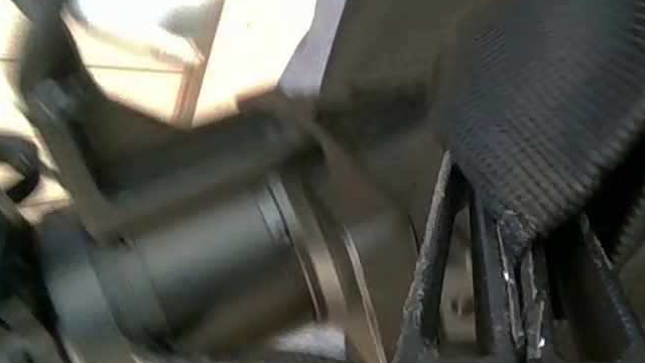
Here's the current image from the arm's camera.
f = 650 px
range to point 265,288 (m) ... 0.17
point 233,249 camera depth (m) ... 0.17
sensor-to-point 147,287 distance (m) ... 0.18
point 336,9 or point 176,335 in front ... point 176,335
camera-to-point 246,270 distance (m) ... 0.17
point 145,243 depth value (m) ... 0.17
